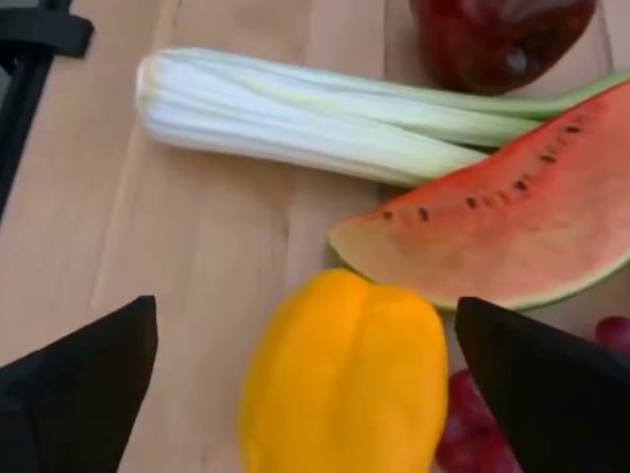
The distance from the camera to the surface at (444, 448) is 17 centimeters.
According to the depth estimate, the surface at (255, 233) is 21 centimeters from the camera.
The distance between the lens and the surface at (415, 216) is 19 centimeters.
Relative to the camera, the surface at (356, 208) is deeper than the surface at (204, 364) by 3 centimeters.
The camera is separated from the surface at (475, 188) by 19 centimeters.
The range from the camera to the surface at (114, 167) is 22 centimeters.
